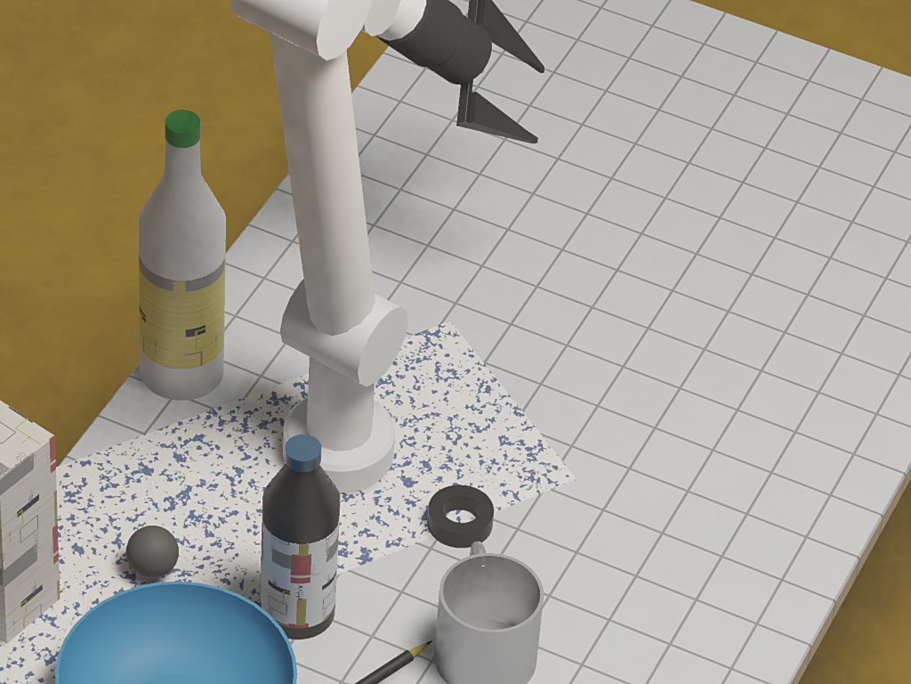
**The bottle at <300, 542> is how far from the camera?**
10.1 ft.

**How far is the ball at <152, 551> from the bottle at <300, 542>?**
0.5 ft.

**Distance between the mug at <488, 620> and the spot at pixel <388, 423> please**
0.7 ft.

**Please report the distance between the lens and the ball at <152, 551>.**
10.4 ft.

**Need depth of the mug at <488, 620> from the camera.**
10.4 ft.

